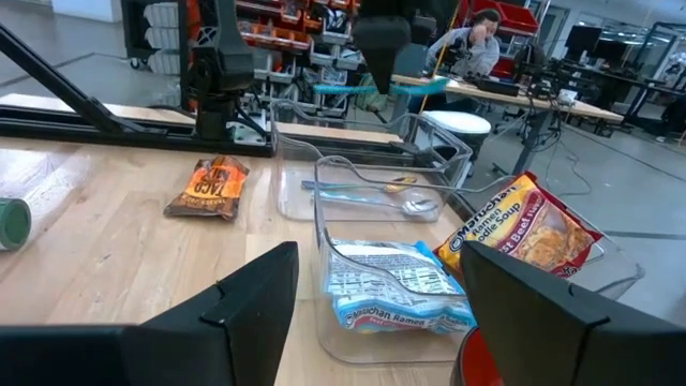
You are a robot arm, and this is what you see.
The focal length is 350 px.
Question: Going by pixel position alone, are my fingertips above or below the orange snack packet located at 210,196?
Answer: In the photo, the fingertips are below the orange snack packet located at 210,196.

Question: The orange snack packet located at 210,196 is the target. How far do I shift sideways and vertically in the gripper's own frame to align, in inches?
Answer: The alignment correction needed for the orange snack packet located at 210,196 in the gripper's own frame is 6.8 inches to the left and 3.7 inches down.

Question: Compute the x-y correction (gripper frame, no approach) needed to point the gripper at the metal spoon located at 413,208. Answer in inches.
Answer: To line the gripper up with the metal spoon located at 413,208 in its own frame, it should move 3.3 inches to the right and 5.3 inches down.

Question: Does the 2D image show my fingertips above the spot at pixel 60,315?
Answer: Yes.

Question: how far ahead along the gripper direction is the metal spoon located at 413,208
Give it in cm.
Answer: Approximately 35.3 centimeters.

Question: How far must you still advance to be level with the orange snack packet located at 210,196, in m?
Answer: 0.291 meters forward.

